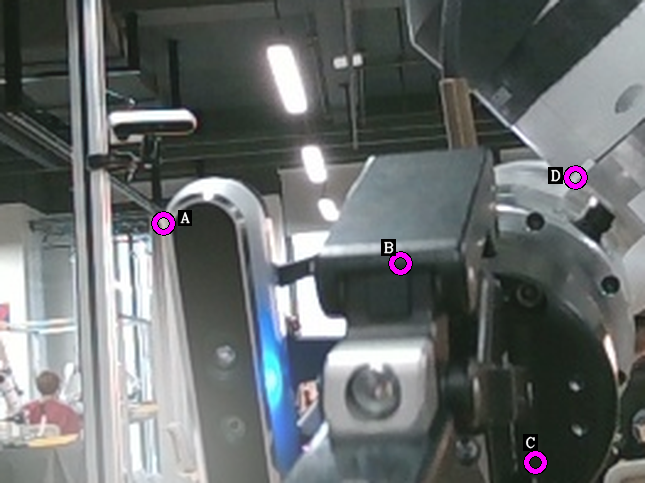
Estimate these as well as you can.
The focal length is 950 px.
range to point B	14.5 cm
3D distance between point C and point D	12.7 cm
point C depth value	25.4 cm
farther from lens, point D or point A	Point D
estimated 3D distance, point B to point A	6.4 cm
